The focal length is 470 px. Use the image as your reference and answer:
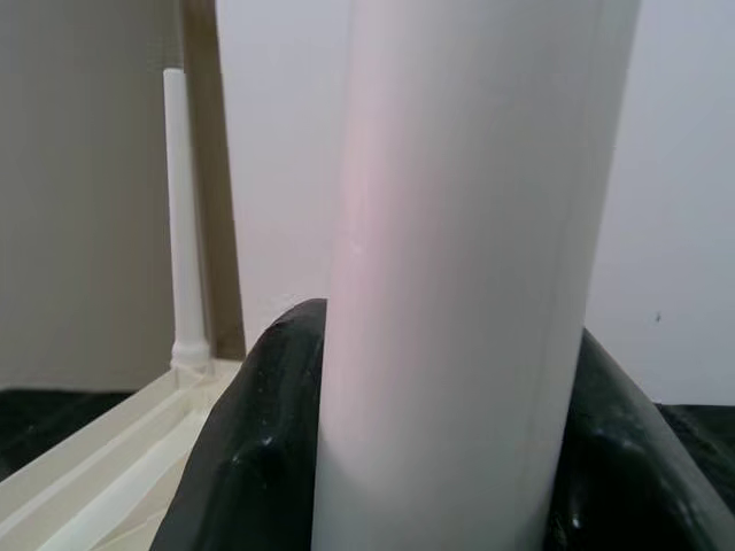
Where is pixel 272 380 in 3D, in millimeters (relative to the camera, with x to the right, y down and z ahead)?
(-12, 15, 61)

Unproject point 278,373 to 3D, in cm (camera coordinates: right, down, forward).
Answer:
(-1.2, 1.4, 6.2)

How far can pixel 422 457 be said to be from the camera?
2.26 inches

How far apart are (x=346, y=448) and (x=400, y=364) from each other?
13mm

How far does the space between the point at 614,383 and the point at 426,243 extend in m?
0.03

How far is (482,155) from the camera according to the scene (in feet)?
0.18

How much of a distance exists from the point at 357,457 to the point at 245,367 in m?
0.02

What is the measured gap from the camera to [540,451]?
59mm

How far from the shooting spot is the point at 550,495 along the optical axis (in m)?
0.06

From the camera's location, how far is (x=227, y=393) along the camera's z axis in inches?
2.47

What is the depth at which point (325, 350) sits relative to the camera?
0.204 feet

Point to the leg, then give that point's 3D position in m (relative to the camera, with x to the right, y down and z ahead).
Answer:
(459,287), at (0.011, 0.002, 0.055)

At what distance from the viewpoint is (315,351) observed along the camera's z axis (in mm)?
66

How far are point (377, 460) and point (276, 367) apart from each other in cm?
1.8

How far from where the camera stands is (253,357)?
67 mm
